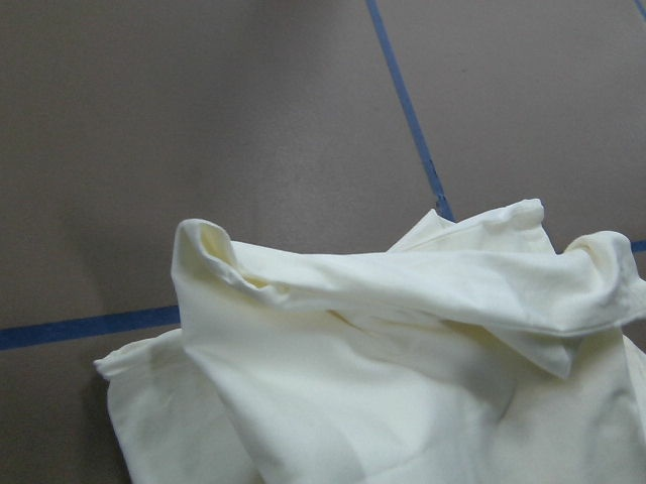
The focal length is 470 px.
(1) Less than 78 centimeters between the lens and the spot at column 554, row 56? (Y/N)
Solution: Y
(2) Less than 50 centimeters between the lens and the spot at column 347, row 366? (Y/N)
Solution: Y
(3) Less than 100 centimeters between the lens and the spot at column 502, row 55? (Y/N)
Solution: Y
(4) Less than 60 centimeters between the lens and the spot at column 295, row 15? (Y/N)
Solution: Y
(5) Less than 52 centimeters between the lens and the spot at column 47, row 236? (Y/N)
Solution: Y
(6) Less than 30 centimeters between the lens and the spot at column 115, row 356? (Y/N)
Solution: Y
